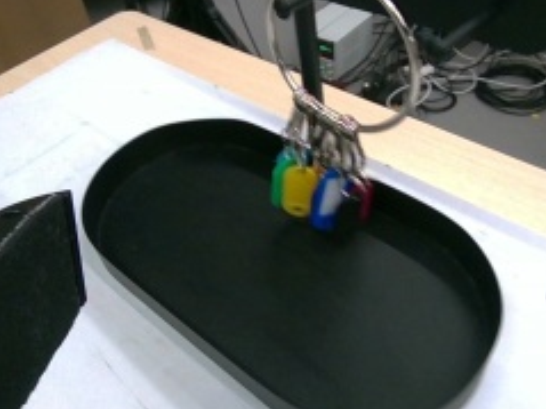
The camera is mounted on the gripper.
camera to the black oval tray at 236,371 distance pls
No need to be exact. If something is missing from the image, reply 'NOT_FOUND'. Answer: Around 0.27 meters
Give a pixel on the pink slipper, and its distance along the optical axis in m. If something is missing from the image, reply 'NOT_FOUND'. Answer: NOT_FOUND
